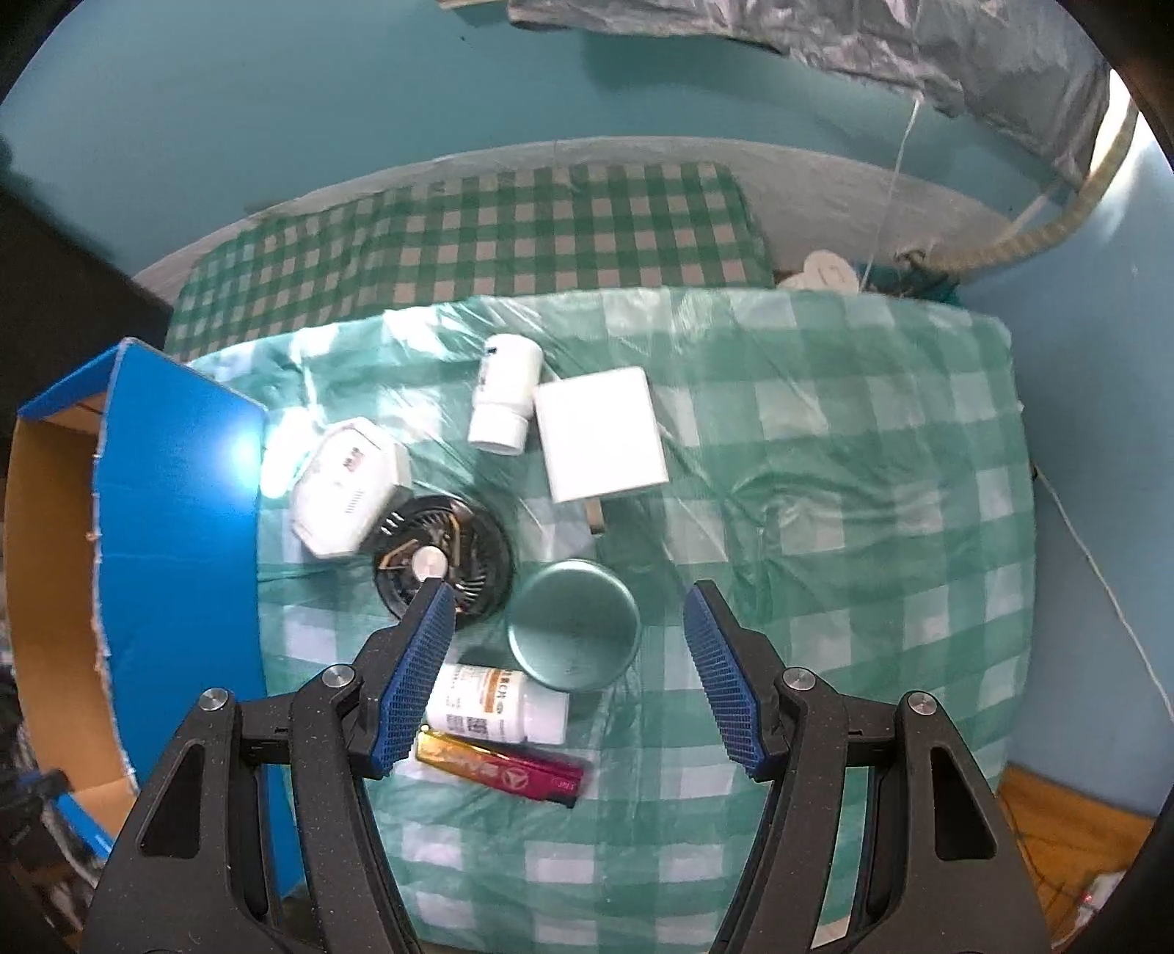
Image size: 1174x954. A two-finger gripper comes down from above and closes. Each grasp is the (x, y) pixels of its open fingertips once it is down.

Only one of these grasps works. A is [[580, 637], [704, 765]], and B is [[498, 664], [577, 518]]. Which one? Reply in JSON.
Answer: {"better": "B", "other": "finger_hits_object"}

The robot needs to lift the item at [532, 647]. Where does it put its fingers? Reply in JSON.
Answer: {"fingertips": [[501, 579], [658, 649]]}

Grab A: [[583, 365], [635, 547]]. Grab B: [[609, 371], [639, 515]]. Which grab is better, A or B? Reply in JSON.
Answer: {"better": "B", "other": "blocked"}

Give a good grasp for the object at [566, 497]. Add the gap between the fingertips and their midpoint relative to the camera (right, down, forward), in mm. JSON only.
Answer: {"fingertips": [[525, 462], [675, 437]], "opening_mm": 67, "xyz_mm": [14, -11, 198]}

